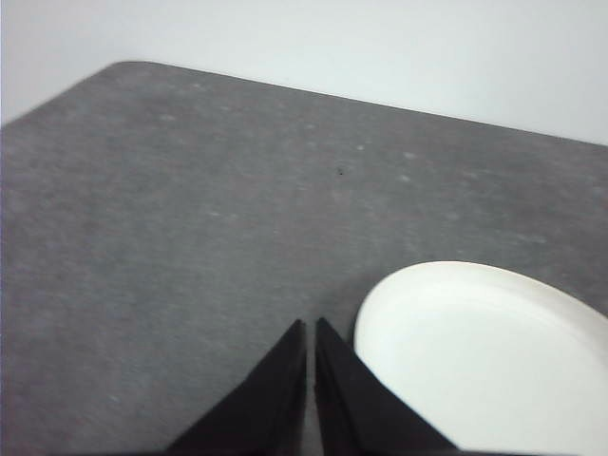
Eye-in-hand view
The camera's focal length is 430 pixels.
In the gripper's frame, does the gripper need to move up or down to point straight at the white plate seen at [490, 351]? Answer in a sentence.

It's down in the gripper's frame.

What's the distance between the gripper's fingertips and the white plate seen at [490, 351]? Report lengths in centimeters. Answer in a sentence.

It measures 21.0 cm.

